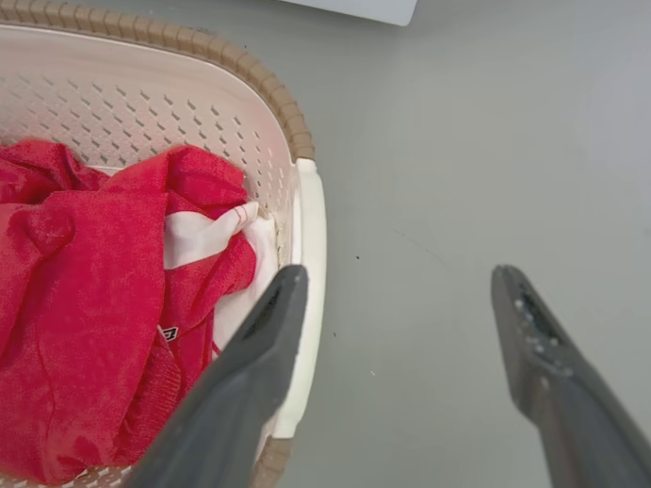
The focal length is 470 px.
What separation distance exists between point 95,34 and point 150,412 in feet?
0.672

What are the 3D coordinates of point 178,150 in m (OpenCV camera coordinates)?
(-0.097, -0.062, 0.327)

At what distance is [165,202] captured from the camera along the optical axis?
32.6 centimetres

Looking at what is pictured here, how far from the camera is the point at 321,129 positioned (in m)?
0.376

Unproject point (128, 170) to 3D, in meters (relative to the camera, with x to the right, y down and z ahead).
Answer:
(-0.132, -0.050, 0.335)

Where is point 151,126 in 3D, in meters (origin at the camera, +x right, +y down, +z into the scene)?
(-0.109, -0.074, 0.312)

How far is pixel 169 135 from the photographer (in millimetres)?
318

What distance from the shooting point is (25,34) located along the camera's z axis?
24.7 cm

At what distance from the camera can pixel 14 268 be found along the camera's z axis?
0.938 ft

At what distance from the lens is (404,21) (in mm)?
379

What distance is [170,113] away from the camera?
0.295 meters

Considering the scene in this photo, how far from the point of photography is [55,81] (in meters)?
0.283

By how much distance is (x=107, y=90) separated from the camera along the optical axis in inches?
11.26

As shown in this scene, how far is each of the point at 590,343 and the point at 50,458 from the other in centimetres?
35.4
